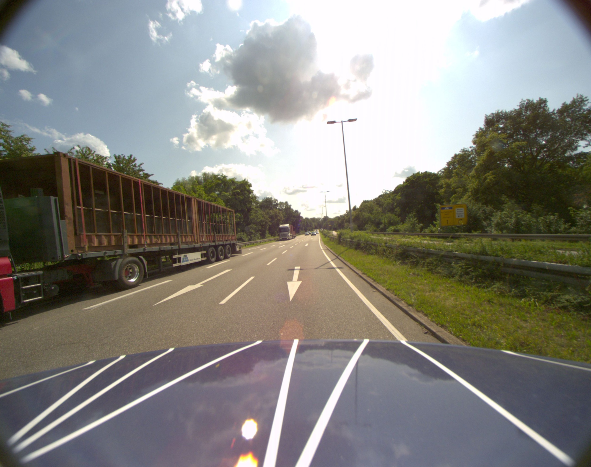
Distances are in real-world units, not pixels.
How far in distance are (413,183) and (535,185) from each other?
37.5 meters

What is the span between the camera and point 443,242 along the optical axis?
20.7 metres

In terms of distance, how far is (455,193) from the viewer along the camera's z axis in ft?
132

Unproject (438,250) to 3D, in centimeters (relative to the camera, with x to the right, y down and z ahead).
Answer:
(444, 45, 652)

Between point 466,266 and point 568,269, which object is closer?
point 568,269

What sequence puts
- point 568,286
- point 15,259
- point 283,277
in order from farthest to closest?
point 283,277 → point 15,259 → point 568,286

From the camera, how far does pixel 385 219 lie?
49810 millimetres

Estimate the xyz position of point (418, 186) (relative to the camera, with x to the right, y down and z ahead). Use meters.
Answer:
(34.09, -13.79, 58.11)

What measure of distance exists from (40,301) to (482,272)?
385 inches

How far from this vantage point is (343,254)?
13100mm

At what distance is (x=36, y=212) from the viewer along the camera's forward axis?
4820 millimetres

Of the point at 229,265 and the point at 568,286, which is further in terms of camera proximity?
the point at 229,265

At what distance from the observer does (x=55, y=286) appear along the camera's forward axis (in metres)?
5.04

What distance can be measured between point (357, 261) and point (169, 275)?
9.09m

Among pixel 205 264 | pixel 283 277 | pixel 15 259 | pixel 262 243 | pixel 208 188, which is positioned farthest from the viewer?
pixel 208 188

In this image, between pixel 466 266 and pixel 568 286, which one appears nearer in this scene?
pixel 568 286

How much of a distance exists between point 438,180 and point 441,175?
142 inches

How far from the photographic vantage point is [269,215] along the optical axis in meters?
65.4

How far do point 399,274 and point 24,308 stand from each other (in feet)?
30.6

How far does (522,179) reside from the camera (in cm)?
2442

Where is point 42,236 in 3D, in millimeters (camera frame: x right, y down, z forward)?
(-5882, 21, 4810)

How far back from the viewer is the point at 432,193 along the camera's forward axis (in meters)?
57.1

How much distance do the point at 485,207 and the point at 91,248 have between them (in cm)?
3323
